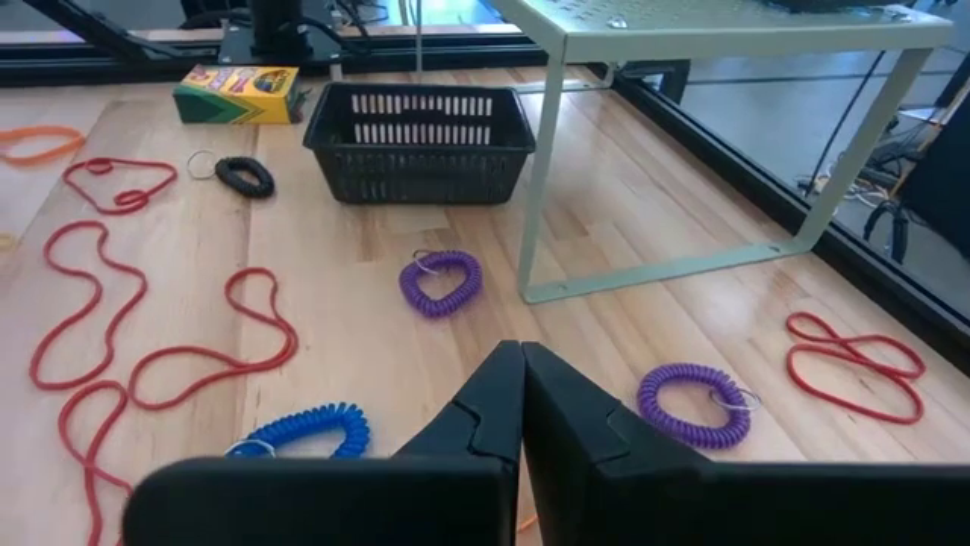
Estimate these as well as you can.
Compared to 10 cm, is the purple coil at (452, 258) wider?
No
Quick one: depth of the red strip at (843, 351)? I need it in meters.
0.283 m
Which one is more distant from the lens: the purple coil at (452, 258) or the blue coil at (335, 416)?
The purple coil
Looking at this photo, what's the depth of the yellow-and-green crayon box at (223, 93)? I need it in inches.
17.1 in
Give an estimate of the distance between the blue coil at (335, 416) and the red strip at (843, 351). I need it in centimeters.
28.5 cm
